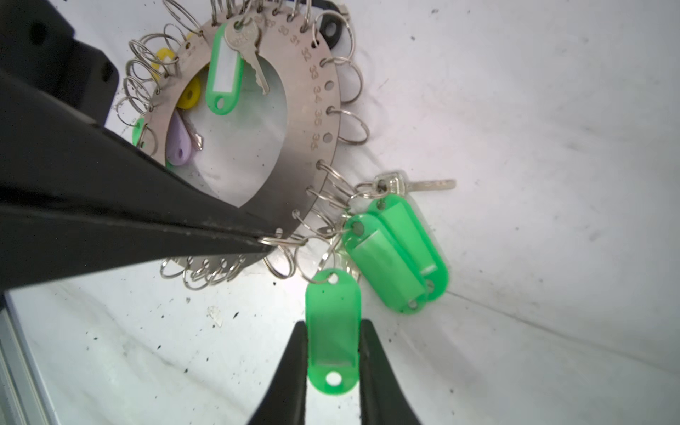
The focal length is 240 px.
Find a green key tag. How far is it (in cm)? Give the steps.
Pixel: (383, 261)
Edge pixels: (366, 278), (404, 250)
Size in the image = sqrt((404 - 366)^2 + (278 - 250)^2) = 47 px
Real size: about 2.0 cm
Distance from the camera = focal length * real size / size in the image = 240 * 2.0 / 47 = 10.2 cm
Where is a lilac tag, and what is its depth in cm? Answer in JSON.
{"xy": [178, 142], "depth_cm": 15.4}
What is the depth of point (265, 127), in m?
0.14
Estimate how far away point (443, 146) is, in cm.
10.7
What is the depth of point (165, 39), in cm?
16.4
